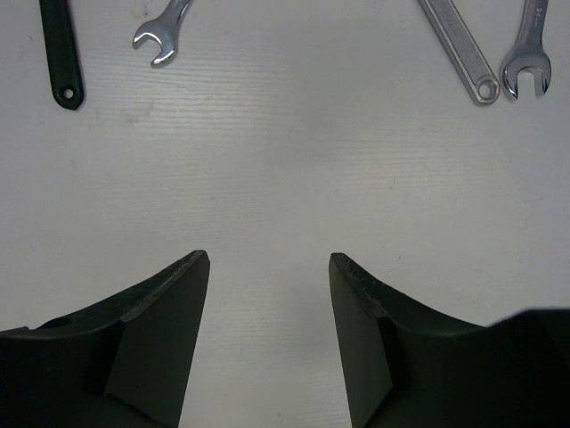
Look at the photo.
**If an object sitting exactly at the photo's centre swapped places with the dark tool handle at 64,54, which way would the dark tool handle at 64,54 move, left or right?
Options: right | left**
right

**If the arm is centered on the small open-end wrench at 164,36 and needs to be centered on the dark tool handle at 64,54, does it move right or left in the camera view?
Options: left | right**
left

